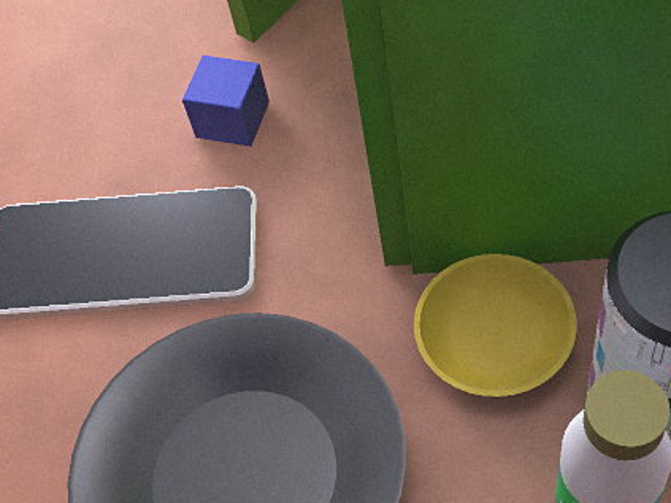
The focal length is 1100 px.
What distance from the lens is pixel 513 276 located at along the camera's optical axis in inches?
22.24

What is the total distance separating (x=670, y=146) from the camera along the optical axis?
0.497m

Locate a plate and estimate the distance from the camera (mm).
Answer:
[237, 473], 532 mm

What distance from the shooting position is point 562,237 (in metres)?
0.558

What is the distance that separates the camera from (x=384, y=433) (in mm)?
517

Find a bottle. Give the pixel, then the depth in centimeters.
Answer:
(613, 473), 39.9 centimeters

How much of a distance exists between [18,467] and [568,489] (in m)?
0.277

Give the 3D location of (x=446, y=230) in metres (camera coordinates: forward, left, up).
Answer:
(0.551, -0.056, 0.010)

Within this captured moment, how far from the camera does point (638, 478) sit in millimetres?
400

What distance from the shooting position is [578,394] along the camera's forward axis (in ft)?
1.756

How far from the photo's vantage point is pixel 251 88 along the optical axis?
0.629 meters

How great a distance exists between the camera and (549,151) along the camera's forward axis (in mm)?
499

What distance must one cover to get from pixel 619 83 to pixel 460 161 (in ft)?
0.269

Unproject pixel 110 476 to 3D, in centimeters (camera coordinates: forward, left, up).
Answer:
(52.9, 10.6, -10.6)

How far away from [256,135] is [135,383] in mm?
174
